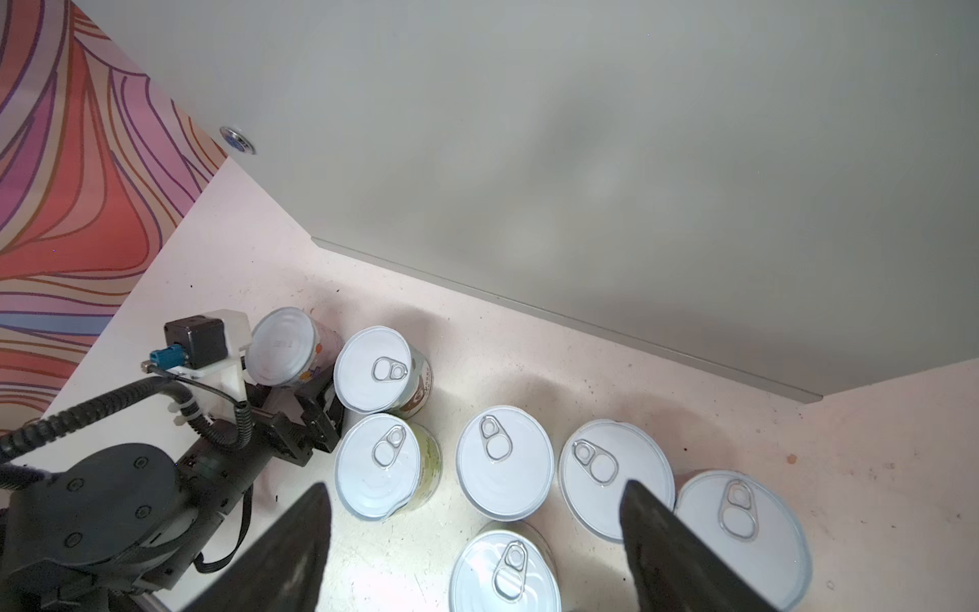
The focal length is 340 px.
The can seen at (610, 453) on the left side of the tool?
No.
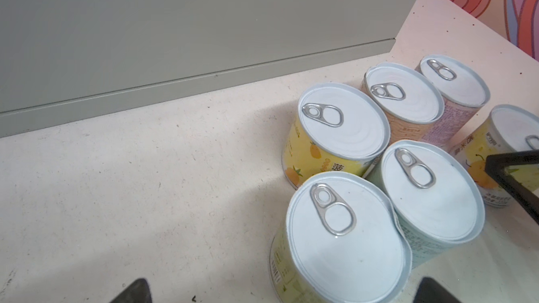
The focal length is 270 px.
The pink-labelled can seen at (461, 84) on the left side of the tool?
No.
